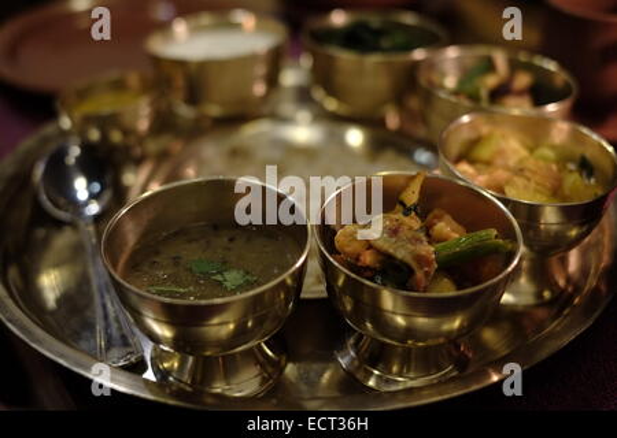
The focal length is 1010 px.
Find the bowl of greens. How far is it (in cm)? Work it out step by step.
Position in the image: (490, 85)
Edges: (418, 86), (576, 84)
Size in pixels = √((576 − 418)² + (86 − 84)²) = 158 px
True size ≈ 9.0 cm
Distance = focal length × true size / size in pixels = 1010 × 9.0 / 158 = 57.5 cm
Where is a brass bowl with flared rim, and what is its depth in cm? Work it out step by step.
Position in the image: (405, 315)
Edges: (377, 389), (457, 181)
Size in pixels = √((457 − 377)² + (389 − 181)²) = 223 px
True size ≈ 9.4 cm
Distance = focal length × true size / size in pixels = 1010 × 9.4 / 223 = 42.6 cm
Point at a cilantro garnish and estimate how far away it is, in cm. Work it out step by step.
Position in the image: (233, 278)
Edges: (211, 278), (255, 278)
Size in pixels = 255 − 211 = 44 px
True size ≈ 1.9 cm
Distance = focal length × true size / size in pixels = 1010 × 1.9 / 44 = 43.6 cm
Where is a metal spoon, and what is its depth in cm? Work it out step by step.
Position in the image: (81, 205)
Edges: (65, 143), (122, 364)
Size in pixels = √((122 − 65)² + (364 − 143)²) = 228 px
True size ≈ 12.6 cm
Distance = focal length × true size / size in pixels = 1010 × 12.6 / 228 = 55.8 cm
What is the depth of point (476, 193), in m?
0.457
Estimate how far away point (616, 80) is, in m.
0.571
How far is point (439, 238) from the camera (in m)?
0.442
